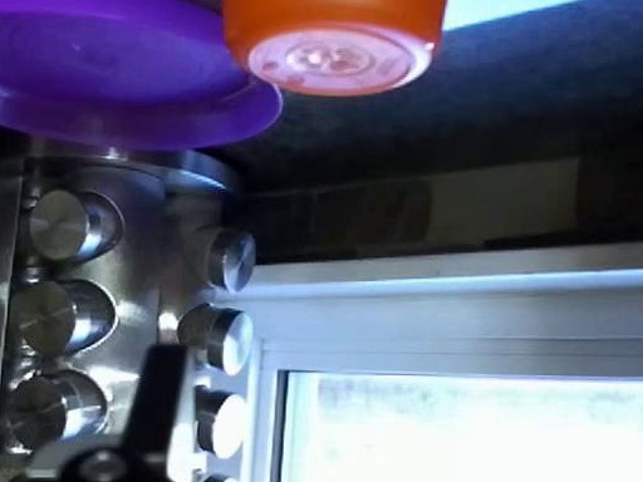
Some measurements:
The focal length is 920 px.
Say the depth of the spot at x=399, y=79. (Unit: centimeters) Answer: 26.4 centimeters
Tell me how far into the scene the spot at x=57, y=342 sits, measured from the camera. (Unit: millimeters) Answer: 553 millimeters
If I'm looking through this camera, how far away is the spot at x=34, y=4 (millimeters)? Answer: 372 millimeters
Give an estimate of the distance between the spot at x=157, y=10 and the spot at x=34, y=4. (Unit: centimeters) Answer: 5.0 centimeters
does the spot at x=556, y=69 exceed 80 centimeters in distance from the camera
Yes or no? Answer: No
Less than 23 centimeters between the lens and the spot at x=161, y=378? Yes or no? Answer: Yes
